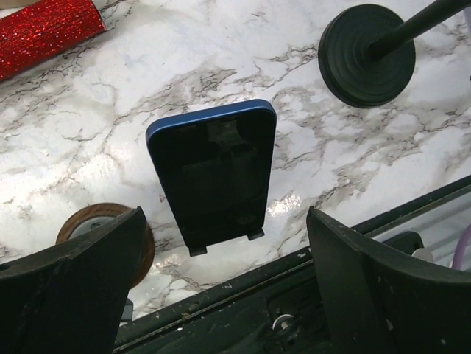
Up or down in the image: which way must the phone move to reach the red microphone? up
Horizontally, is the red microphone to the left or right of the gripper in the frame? left
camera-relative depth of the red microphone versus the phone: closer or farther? farther
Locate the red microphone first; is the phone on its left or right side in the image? right
